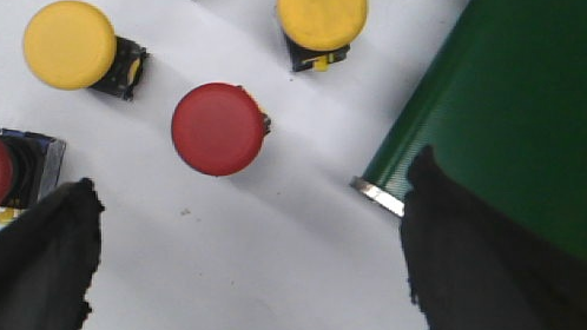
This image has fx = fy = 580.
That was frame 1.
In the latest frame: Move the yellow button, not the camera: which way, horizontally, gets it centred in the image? Right
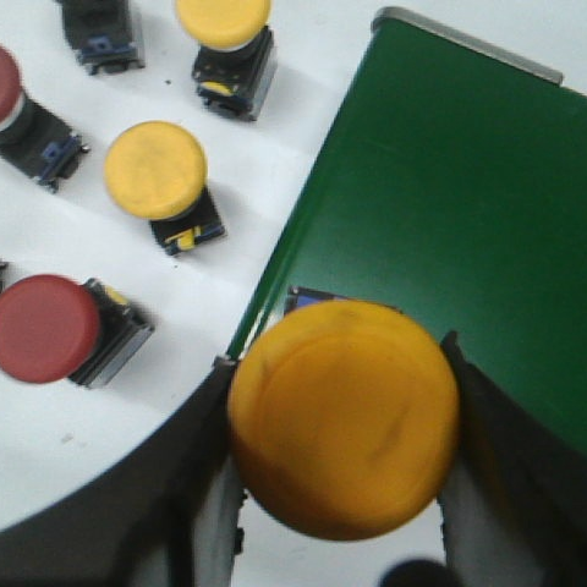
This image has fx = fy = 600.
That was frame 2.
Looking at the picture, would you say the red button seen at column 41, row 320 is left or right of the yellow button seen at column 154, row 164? Left
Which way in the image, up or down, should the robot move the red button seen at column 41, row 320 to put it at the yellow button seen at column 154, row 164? Up
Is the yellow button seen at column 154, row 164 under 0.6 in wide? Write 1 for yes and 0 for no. 0
